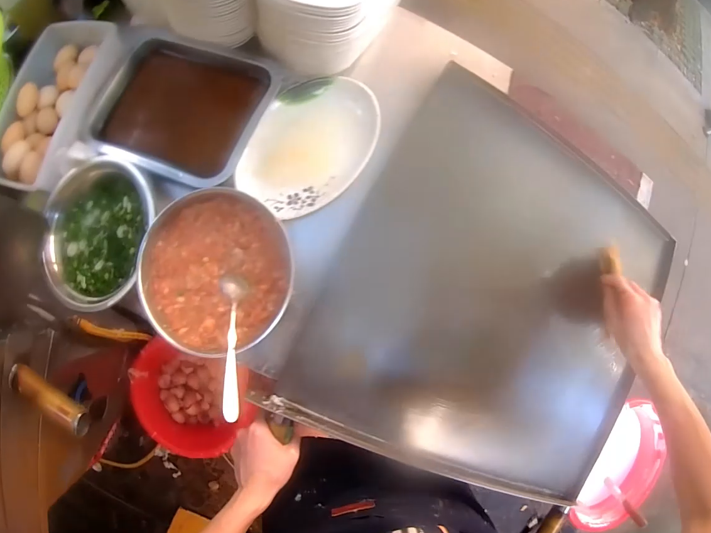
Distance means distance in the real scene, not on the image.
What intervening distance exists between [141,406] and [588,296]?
109.7cm

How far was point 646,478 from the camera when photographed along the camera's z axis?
65.1cm

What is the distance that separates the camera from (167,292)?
0.39 metres

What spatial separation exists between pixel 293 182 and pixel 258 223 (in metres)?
0.11

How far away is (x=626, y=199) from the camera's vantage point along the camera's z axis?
566 millimetres

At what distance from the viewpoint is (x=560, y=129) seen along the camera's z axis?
55.7 centimetres

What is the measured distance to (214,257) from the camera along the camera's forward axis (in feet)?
1.32

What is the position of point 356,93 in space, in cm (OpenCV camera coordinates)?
(-0.6, -23.7, 49.3)

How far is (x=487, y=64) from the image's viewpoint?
0.56 metres

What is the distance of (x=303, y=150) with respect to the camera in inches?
19.58

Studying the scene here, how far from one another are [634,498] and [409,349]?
72.6cm

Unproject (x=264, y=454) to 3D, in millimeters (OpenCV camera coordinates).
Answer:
(-120, 224, 427)

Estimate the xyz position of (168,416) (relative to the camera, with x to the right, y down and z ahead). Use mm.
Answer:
(-568, 415, 983)

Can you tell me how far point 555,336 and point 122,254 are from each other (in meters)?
0.67

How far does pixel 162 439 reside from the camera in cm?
86.9

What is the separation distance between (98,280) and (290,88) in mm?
356

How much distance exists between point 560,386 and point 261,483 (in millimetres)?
493

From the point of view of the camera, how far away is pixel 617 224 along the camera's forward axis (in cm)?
55.8
